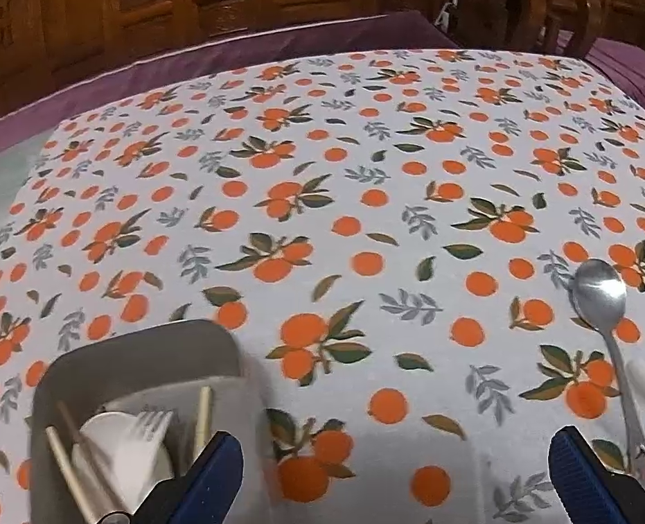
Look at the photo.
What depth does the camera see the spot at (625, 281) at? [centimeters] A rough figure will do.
26 centimeters
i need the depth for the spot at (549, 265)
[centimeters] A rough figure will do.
27 centimeters
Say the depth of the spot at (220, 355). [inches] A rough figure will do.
9 inches
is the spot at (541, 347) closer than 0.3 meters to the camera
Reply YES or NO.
YES
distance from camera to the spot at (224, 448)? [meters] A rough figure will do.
0.11 meters
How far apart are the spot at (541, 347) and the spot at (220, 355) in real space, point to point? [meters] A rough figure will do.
0.19 meters
